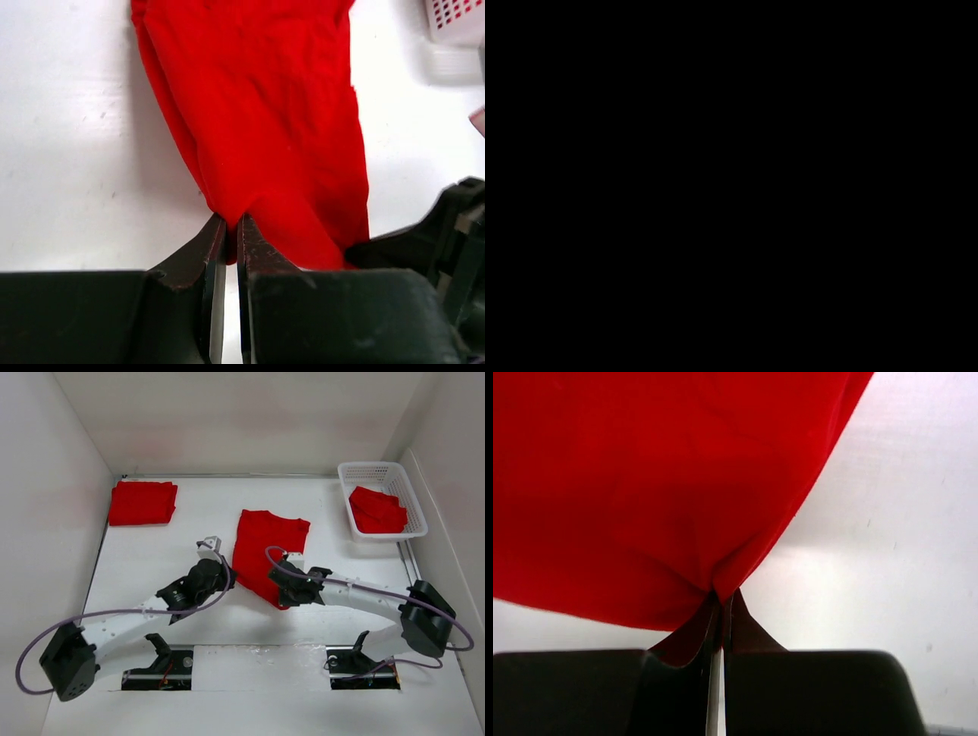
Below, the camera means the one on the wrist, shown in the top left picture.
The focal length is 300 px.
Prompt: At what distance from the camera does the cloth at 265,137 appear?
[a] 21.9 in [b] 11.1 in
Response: b

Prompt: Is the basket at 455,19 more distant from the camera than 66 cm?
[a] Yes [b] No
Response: b

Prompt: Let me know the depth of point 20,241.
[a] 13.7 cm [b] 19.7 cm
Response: b

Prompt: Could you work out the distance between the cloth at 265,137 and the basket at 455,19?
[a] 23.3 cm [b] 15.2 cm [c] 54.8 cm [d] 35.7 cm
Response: d

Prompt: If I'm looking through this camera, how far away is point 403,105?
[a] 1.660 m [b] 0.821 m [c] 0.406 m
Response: c

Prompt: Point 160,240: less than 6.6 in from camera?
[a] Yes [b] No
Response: b

